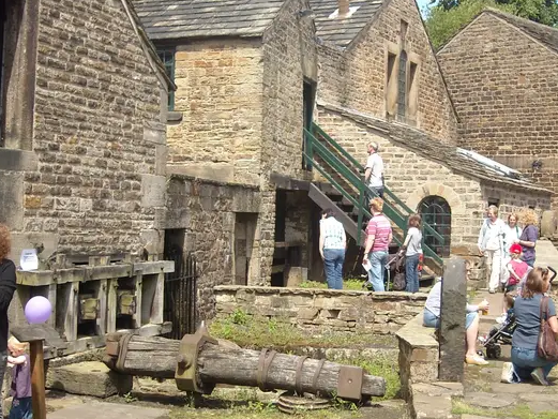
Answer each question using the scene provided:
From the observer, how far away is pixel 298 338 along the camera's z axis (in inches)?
551

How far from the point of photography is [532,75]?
2854cm

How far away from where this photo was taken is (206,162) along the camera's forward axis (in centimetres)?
1707

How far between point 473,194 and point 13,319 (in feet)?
39.9

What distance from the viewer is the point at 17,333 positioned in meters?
6.39

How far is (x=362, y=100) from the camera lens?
22.4 metres

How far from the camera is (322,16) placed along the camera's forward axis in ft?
77.9

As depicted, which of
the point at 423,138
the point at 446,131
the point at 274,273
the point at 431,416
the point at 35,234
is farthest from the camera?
the point at 446,131

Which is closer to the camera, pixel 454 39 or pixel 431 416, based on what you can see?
pixel 431 416

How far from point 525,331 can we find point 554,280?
5.37m

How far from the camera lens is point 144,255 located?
1255 cm

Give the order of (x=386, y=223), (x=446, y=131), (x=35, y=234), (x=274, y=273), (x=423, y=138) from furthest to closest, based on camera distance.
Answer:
(x=446, y=131)
(x=423, y=138)
(x=274, y=273)
(x=386, y=223)
(x=35, y=234)

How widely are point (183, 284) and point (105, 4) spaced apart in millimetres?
4665

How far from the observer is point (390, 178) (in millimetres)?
20547

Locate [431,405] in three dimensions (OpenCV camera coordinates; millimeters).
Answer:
(1283, 1653, 7598)

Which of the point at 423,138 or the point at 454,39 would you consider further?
the point at 454,39

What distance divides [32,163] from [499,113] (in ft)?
70.6

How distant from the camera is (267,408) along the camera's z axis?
30.1 ft

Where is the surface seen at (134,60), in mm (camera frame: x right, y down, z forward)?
(-1934, -1990, 12191)

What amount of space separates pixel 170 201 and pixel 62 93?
315 centimetres

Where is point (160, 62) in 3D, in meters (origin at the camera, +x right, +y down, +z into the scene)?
(-1.66, -2.05, 12.75)

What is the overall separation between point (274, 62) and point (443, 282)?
357 inches
